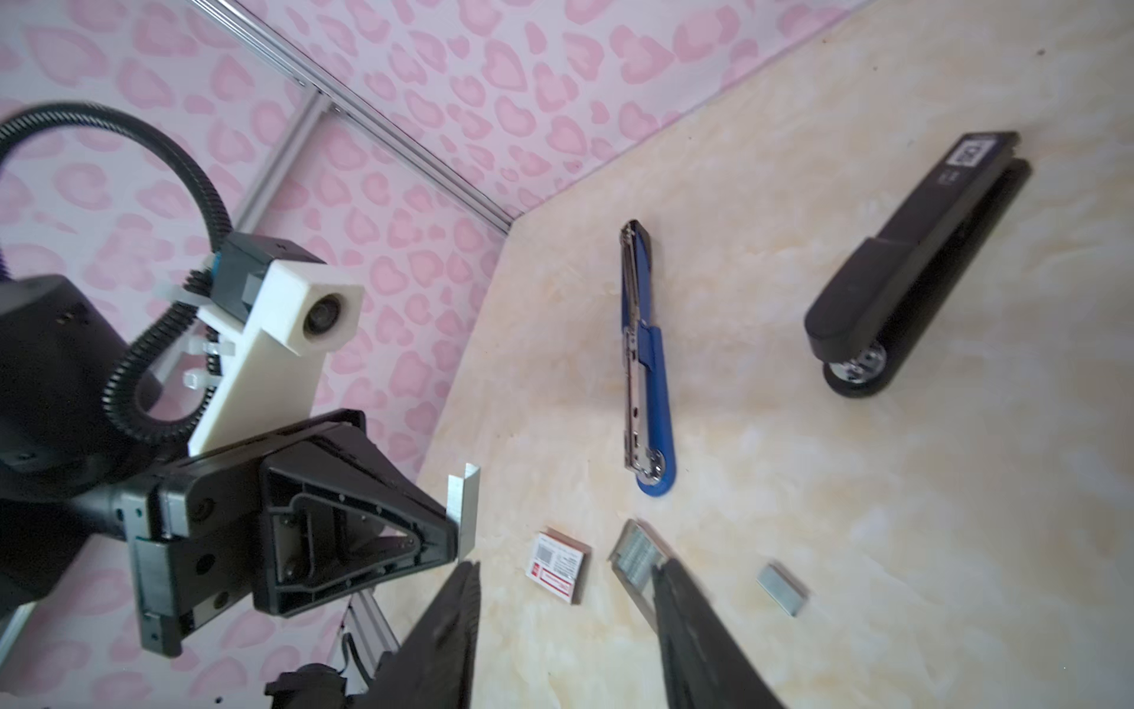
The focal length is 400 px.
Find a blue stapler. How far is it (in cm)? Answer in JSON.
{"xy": [651, 461], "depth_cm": 32.9}
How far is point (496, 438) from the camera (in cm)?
55.4
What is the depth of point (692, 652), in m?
0.067
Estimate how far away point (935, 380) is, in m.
0.221
